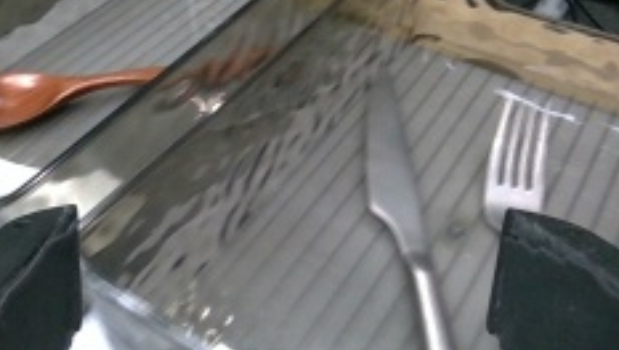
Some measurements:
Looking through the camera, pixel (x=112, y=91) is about 0.292 m away.
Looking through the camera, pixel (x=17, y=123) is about 0.262 m away.
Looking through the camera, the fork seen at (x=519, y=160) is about 0.279 m away.
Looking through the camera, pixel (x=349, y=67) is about 0.275 m away.
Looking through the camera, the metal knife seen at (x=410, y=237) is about 0.242 m away.
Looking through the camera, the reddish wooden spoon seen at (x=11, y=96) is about 0.269 m away.
